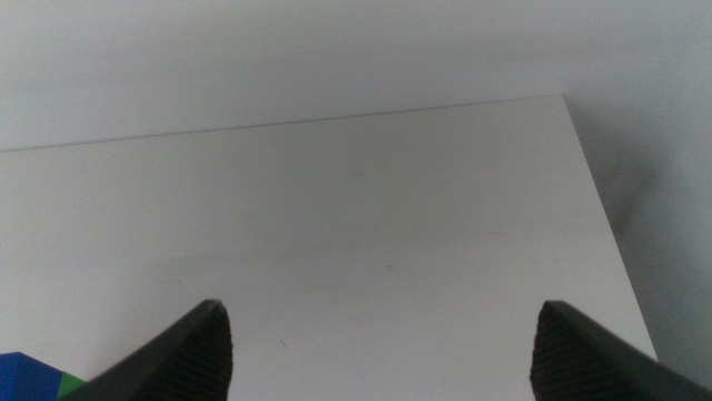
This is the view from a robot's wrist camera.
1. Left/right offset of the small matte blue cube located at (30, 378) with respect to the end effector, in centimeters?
left by 24.5 cm
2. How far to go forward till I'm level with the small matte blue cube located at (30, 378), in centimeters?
20.0 cm
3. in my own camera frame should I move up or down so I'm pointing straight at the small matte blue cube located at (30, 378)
down
